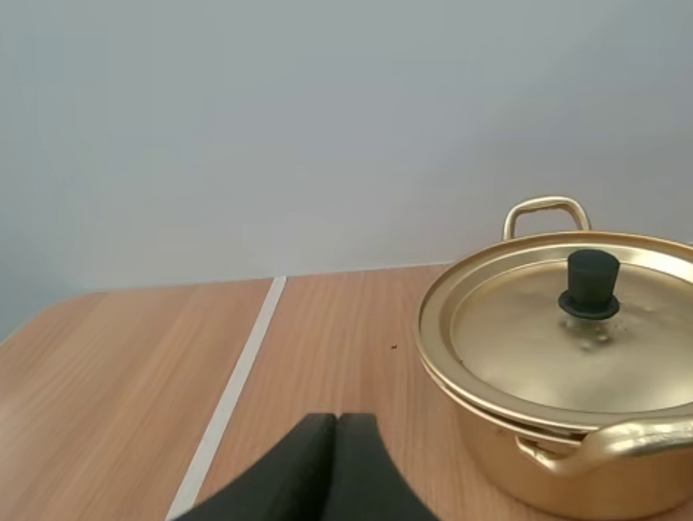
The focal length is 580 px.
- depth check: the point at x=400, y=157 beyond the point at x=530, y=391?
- Yes.
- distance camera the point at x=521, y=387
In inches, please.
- About 9.1 inches from the camera.
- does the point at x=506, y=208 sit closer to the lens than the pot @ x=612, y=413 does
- No.
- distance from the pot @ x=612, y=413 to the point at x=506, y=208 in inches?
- The distance is about 10.8 inches.
